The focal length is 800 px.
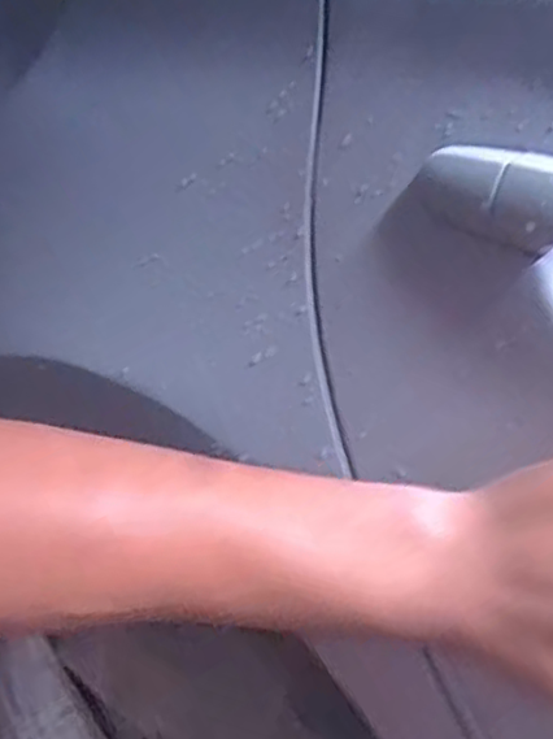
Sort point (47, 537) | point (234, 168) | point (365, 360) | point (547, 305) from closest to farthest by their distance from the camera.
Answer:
point (47, 537), point (547, 305), point (365, 360), point (234, 168)

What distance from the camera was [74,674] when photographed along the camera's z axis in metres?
0.633

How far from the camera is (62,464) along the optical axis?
1.001 ft

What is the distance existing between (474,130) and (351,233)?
78 millimetres

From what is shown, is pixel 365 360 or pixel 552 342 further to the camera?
pixel 365 360

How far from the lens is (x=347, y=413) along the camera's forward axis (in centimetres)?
39.6

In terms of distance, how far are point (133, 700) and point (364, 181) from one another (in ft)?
1.427

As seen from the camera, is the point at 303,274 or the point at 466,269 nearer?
the point at 466,269

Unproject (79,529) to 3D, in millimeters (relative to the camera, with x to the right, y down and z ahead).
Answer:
(-70, 56, 293)

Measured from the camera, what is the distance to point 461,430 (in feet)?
1.182

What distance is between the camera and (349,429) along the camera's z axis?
1.297 feet

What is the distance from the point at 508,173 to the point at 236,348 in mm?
179

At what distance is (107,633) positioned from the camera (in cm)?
61.2

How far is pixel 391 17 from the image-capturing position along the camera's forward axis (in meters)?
0.371

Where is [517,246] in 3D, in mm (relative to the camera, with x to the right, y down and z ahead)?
(100, -52, 327)

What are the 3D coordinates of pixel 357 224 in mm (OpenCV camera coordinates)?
(40, -72, 390)

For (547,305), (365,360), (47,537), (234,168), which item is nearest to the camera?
(47,537)

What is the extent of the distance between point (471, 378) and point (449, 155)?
10.0 cm

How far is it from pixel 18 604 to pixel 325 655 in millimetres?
243

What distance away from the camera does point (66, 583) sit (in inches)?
11.46

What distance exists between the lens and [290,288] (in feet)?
1.367

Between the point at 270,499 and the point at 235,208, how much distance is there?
200mm
